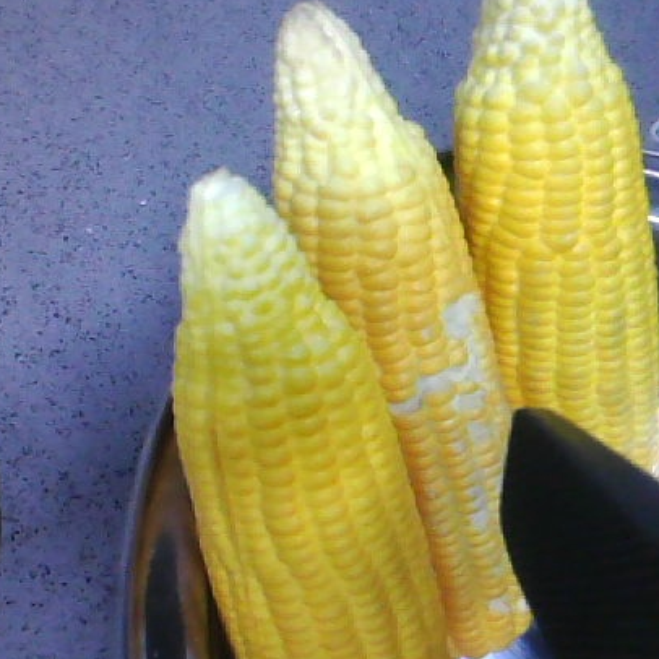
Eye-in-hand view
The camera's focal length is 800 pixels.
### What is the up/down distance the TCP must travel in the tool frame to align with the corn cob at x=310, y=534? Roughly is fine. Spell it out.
down: three centimetres

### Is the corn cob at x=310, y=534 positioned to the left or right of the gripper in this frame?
right

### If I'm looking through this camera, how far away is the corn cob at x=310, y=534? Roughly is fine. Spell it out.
sixteen centimetres

